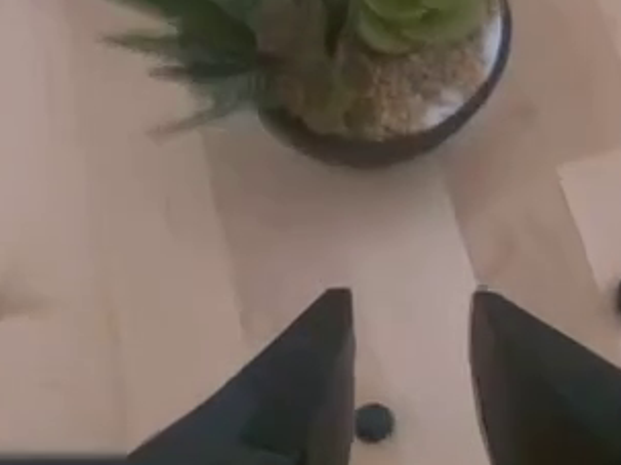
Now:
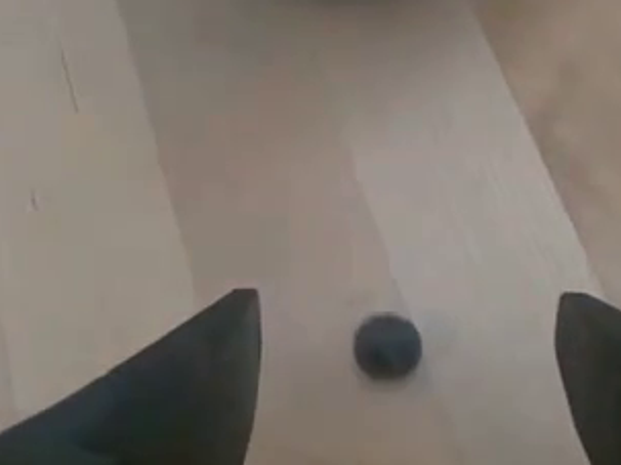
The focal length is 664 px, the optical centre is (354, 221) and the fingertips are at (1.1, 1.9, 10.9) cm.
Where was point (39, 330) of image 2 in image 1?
[151, 391]
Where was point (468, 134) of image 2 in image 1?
[438, 284]
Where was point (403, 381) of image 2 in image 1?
[381, 443]
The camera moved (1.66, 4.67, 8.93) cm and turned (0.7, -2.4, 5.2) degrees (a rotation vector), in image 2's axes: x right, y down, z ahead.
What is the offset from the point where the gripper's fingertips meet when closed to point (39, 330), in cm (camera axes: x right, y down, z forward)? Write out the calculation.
Match in image 1: (151, 391)
Lens distortion: small
Without the rotation = (151, 391) rotated by (-0.7, 2.4, -5.2) degrees = (197, 414)
Parallax in x = 197 - 39 = 158 px
Pixels from centre = 197 - 354 = -157 px
Depth = (focal length * move right - pixels from centre * move ahead) / parallax = (664 * 1.66 - (-157) * 8.93) / 158 = (1102.24 - (-1402.01)) / 158 = 2504.25 / 158 = 15.8 cm
Right of the camera = (x - centre x) * depth / focal length = (39 - 354) * 15.8 / 664 = -7.5 cm
Down from the camera = (y - centre y) * depth / focal length = (330 - 221) * 15.8 / 664 = 2.6 cm
From the fingertips = (right, down, depth) - fingertips = (-7.5, 2.6, 15.8) - (1.1, 1.9, 10.9) = (-8.6, 0.7, 4.9) cm
Between the fingers? no
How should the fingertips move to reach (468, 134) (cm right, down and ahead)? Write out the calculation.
Match in image 1: (438, 284)
Lens distortion: small
Without the rotation = (438, 284) rotated by (-0.7, 2.4, -5.2) degrees = (472, 283)
Parallax in y = 283 - 134 = 149 px
Pixels from centre = 283 - 221 = 62 px
Depth = (focal length * move down - pixels from centre * move ahead) / parallax = (664 * 4.67 - 62 * 8.93) / 149 = (3100.88 - 553.66) / 149 = 2547.22 / 149 = 17.1 cm
Right of the camera = (x - centre x) * depth / focal length = (468 - 354) * 17.1 / 664 = 2.9 cm
Down from the camera = (y - centre y) * depth / focal length = (134 - 221) * 17.1 / 664 = -2.2 cm
From the fingertips = (right, down, depth) - fingertips = (2.9, -2.2, 17.1) - (1.1, 1.9, 10.9) = (1.8, -4.1, 6.2) cm
Between the fingers? no
